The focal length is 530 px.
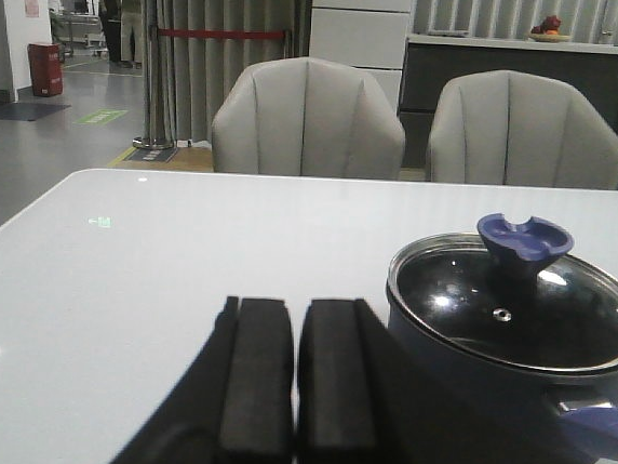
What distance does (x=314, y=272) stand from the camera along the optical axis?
59.1cm

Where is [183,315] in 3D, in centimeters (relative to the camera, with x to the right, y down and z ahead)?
(-11.6, 7.7, 49.2)

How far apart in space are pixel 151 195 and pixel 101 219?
0.107 metres

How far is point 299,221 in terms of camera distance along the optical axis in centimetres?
72.6

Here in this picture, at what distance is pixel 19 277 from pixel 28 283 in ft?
0.067

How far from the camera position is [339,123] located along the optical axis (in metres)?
1.351

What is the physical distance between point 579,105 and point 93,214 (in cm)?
118.3

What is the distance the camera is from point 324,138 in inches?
53.83

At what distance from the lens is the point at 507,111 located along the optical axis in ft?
4.516

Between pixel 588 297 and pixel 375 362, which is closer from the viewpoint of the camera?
pixel 375 362

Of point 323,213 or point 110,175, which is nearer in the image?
point 323,213

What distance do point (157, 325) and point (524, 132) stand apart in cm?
117.8

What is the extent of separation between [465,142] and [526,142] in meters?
0.169

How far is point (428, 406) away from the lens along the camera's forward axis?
0.082 m

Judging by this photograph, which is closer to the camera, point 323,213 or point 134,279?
point 134,279

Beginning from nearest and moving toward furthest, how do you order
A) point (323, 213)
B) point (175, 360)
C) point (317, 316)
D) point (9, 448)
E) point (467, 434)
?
point (467, 434), point (317, 316), point (9, 448), point (175, 360), point (323, 213)

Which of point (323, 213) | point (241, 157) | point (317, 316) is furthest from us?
point (241, 157)

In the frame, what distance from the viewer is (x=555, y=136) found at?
1350 mm

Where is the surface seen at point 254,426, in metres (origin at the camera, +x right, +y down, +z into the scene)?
(-0.008, 0.029, 0.081)

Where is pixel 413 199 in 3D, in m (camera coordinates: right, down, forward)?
(0.165, -0.052, 0.842)

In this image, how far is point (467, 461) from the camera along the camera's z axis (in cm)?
7.1

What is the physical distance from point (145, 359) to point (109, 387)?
3.9cm

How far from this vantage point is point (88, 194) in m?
0.766
